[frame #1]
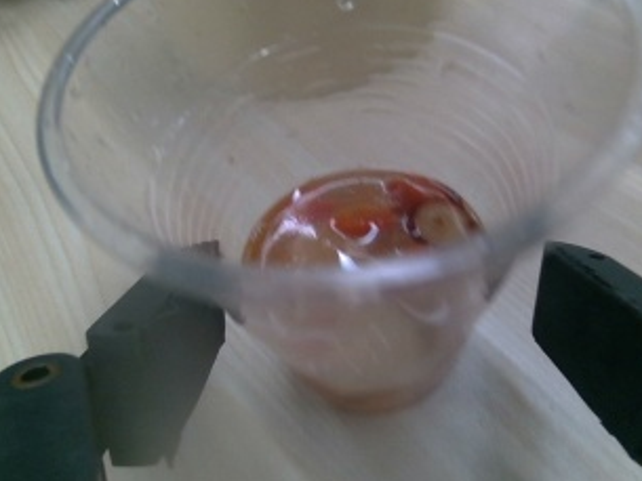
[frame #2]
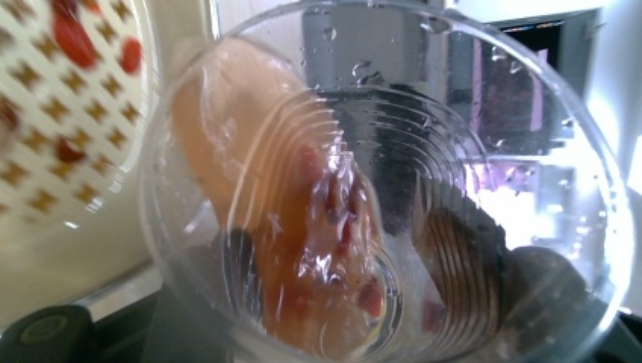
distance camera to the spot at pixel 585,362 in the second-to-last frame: 7.9 cm.
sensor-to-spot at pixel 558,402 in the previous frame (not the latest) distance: 11.8 cm.
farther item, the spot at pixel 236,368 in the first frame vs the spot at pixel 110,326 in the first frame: The spot at pixel 236,368 in the first frame.
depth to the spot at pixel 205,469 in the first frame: 12.1 cm.
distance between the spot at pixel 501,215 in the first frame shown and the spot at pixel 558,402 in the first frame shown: 5.7 cm.
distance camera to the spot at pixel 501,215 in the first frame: 14.3 cm.
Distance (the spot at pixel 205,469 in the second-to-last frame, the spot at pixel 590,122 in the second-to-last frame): 17.2 cm.
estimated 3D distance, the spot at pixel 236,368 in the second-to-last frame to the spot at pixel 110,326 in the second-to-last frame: 7.2 cm.
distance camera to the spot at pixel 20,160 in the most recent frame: 9.7 cm.
